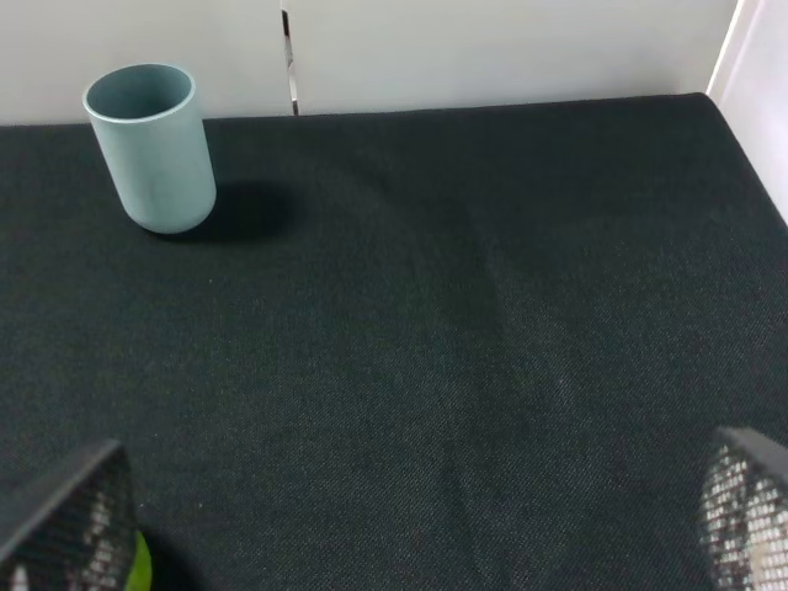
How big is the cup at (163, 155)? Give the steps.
True span: about 11.4 cm
Edges: (129, 66), (190, 226)
Span in pixels = sqrt((190 - 129)^2 + (226 - 66)^2) = 171 px
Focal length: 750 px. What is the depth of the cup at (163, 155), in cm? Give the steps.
Depth = focal length * true span / span in pixels = 750 * 11.4 / 171 = 50.0 cm
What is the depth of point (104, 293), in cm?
50.3
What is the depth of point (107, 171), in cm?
58.9
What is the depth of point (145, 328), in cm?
48.4
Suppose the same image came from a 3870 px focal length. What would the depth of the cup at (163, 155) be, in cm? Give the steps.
Depth = focal length * true span / span in pixels = 3870 * 11.4 / 171 = 258.0 cm
